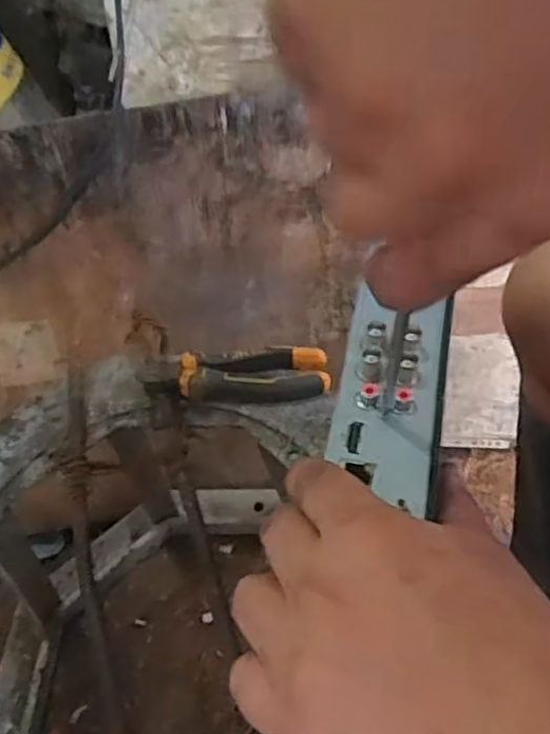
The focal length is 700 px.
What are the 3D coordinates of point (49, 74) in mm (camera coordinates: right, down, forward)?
(-318, -411, 1011)

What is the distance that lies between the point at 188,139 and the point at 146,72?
12.0 cm

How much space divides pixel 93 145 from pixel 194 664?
22.74 inches

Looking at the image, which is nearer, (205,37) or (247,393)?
(247,393)

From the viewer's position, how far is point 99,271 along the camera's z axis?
2.622 ft

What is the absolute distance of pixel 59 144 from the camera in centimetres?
73.5

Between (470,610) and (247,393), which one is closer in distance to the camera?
(470,610)

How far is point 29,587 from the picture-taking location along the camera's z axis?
0.761m

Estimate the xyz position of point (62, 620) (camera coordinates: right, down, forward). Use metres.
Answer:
(-0.246, 0.294, 0.804)

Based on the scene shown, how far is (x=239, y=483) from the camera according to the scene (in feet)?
3.051

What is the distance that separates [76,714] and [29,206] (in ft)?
1.834

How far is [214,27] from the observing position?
75.9 centimetres

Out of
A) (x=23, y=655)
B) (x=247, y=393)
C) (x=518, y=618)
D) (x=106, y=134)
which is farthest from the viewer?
(x=23, y=655)

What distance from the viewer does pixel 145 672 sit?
763 millimetres

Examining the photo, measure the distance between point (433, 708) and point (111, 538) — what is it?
745 millimetres

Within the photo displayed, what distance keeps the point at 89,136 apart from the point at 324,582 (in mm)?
644

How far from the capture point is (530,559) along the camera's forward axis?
0.677 m

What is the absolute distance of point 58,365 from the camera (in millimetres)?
850

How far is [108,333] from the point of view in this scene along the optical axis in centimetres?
83.1

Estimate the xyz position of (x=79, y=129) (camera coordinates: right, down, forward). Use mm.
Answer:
(-199, -242, 730)

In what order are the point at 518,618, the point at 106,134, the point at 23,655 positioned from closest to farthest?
the point at 518,618, the point at 106,134, the point at 23,655

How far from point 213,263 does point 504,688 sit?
2.173ft
